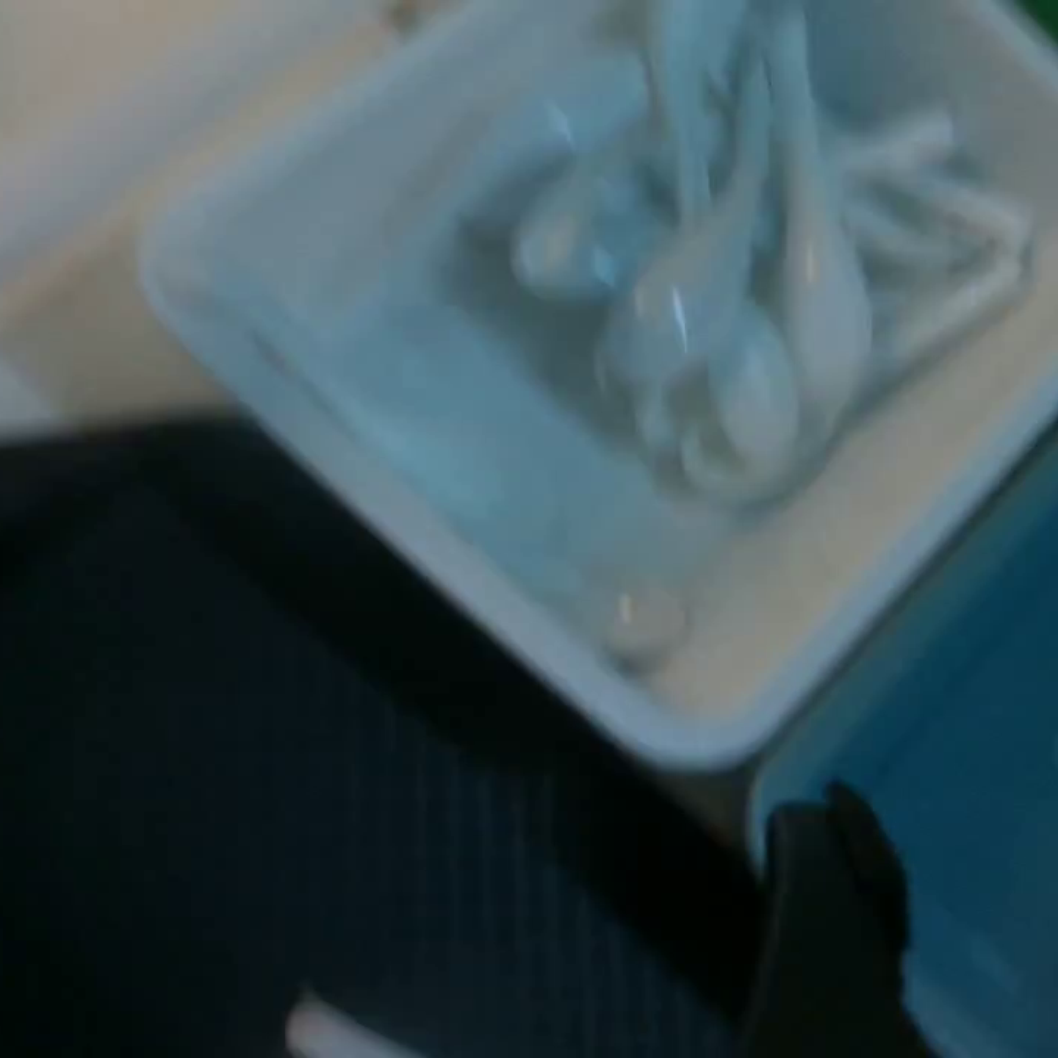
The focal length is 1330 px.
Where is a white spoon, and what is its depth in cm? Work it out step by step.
Pixel: (825, 284)
Edges: (770, 70), (849, 405)
Apparent span = √((849 - 770)² + (405 - 70)²) = 344 px
Physical span ≈ 11.8 cm
Distance = focal length · physical span / apparent span = 1330 · 11.8 / 344 = 45.6 cm
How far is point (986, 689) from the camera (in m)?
0.46
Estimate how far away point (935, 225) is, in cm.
44.9
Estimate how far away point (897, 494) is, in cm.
37.6
